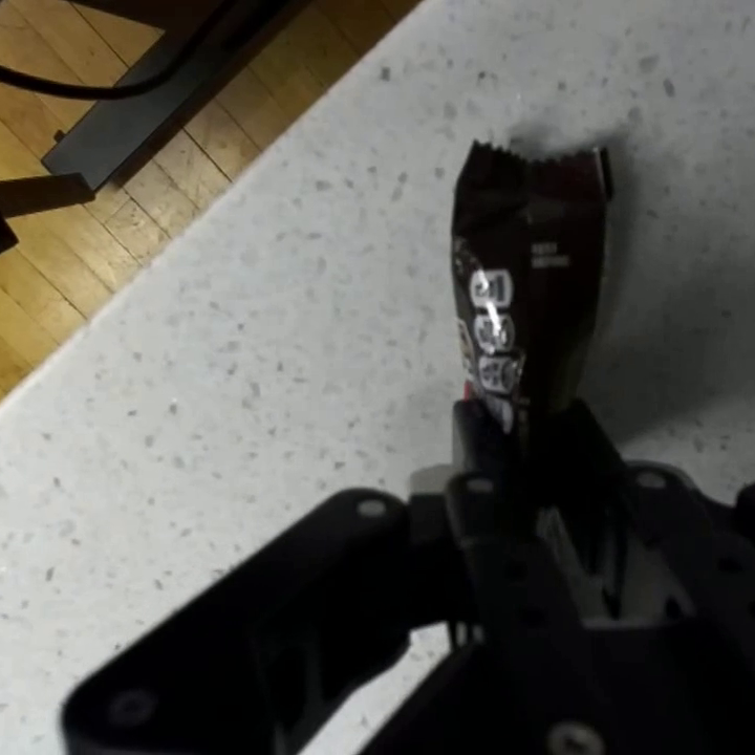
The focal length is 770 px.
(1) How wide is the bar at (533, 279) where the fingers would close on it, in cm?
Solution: around 3 cm
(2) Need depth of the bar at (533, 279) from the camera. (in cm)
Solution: around 14 cm
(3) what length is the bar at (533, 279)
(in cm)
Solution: around 5 cm
